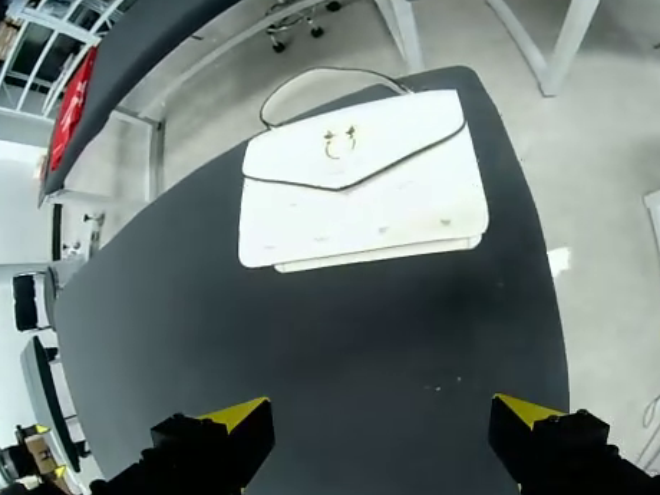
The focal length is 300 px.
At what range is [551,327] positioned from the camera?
20.5cm

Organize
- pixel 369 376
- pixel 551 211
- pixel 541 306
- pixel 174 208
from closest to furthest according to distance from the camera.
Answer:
1. pixel 541 306
2. pixel 369 376
3. pixel 174 208
4. pixel 551 211

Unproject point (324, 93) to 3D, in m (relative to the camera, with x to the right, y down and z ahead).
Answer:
(-0.043, -0.657, 1.182)

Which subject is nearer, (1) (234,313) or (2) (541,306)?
(2) (541,306)

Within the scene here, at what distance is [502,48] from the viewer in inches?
35.65

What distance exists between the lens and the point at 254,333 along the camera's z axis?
1.045 ft

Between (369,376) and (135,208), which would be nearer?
(369,376)

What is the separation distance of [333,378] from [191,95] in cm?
188.3

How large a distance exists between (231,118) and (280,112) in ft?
0.975

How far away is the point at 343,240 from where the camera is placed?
0.220 m

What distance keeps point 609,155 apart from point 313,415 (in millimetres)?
1218

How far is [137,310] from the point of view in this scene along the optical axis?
1.370 feet

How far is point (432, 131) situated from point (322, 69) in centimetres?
123.0

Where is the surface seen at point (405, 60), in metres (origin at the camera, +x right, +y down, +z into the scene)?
(0.270, -0.783, 1.058)

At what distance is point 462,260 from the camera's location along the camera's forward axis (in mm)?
243

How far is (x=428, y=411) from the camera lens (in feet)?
0.786

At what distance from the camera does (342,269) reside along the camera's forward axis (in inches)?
11.23

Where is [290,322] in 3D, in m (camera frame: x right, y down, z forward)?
(-0.041, 0.075, 0.302)

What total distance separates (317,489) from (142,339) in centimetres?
34.7

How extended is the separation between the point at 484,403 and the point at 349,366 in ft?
0.438

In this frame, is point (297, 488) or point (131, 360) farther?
point (131, 360)

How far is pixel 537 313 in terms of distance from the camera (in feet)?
0.695

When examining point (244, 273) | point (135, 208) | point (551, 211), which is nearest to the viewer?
point (244, 273)
